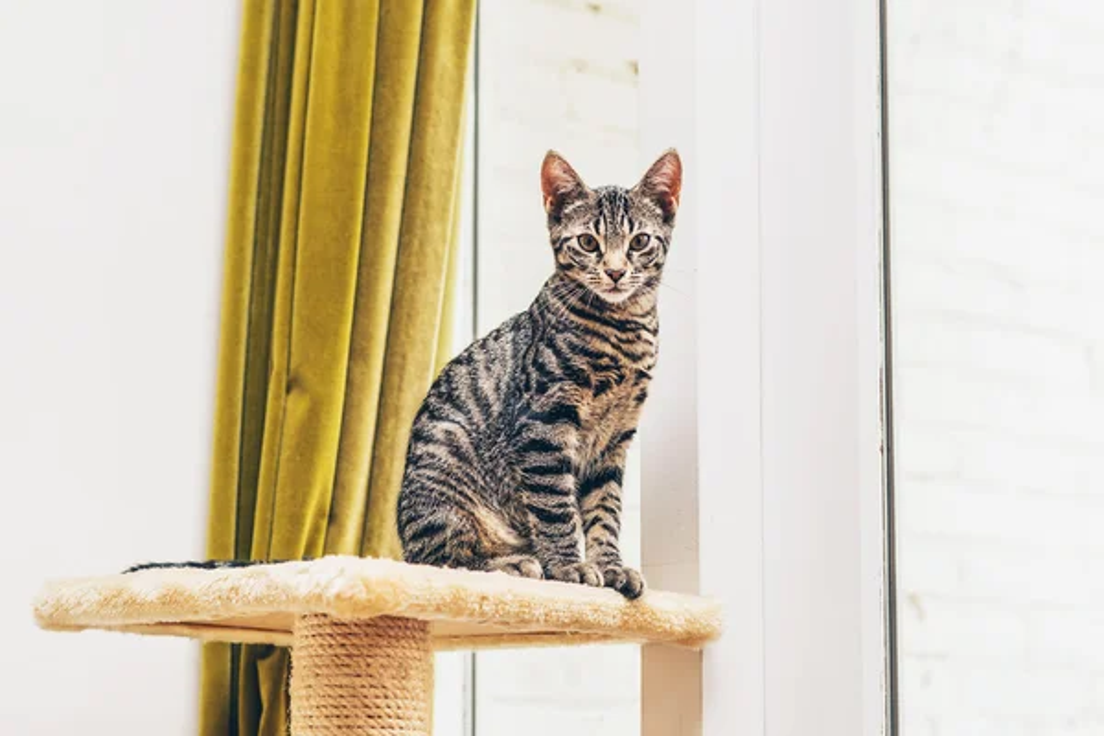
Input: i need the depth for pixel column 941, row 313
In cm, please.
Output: 141.7 cm.
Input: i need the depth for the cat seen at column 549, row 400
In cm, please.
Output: 133.9 cm.
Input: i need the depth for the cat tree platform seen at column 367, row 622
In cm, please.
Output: 125.0 cm.
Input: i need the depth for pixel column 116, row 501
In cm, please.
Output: 171.7 cm.
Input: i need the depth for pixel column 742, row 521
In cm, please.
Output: 144.2 cm.
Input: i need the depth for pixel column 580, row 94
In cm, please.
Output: 181.6 cm.
